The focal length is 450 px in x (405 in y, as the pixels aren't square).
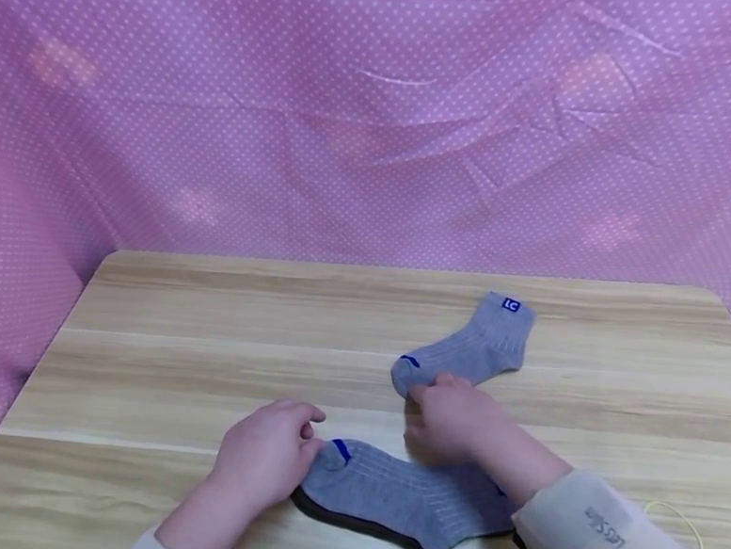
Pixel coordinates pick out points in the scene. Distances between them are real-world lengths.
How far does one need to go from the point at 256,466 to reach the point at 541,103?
532mm

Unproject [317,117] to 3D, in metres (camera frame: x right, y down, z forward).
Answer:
(-0.060, -0.218, 0.560)

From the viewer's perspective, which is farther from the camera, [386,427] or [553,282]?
[553,282]

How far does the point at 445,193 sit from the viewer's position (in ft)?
2.143

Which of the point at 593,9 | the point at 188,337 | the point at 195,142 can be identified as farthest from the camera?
the point at 188,337

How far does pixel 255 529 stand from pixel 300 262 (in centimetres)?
43.4

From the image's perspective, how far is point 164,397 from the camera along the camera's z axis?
58.3 centimetres

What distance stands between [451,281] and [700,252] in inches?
14.15

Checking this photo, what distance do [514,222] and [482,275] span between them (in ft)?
0.389

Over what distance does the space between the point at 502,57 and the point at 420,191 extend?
0.210m

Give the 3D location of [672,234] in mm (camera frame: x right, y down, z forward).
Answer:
(442, -64, 684)

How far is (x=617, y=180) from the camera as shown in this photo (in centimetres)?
62.2

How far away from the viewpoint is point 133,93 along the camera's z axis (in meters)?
0.526

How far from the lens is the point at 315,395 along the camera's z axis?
59.8 cm

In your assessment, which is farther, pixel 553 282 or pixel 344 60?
pixel 553 282

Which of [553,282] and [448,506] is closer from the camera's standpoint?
[448,506]

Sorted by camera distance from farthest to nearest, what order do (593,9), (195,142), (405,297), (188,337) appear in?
(405,297)
(188,337)
(195,142)
(593,9)

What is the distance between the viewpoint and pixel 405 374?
619mm

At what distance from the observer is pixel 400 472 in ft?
1.741

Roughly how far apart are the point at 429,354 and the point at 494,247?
224mm

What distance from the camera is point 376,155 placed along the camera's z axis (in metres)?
0.597

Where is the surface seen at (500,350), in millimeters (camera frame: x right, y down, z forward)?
(189, 118, 651)

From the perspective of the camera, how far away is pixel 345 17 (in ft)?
1.461
